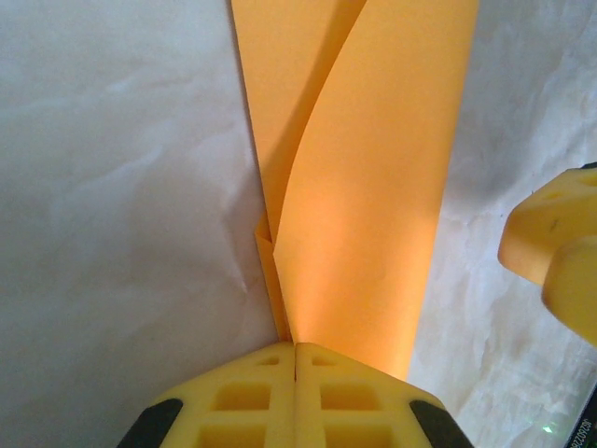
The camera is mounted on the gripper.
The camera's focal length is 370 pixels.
- Estimate how far from the lens the surface at (404, 215) is.
- 11.1 centimetres or so.
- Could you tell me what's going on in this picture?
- A yellow gripper is closed at the edge of a folded orange sheet lying on a pale, wrinkled surface, with another yellow object partly visible on the right.
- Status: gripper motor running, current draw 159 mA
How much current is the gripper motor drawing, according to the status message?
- The gripper motor is drawing 159 mA.
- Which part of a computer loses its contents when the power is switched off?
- The RAM
- I need the actual distance from the spot near (364, 186) to the surface at (159, 239), not the on-screen one.
- The distance is about 5.5 centimetres.
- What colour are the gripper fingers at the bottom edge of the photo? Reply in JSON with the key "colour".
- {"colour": "yellow"}
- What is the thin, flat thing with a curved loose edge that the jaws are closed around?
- It is a folded piece of paper.
- How do the surface at (159, 239) and the spot near (364, 186) compare, which is closer to the camera?
- The surface at (159, 239) is closer.
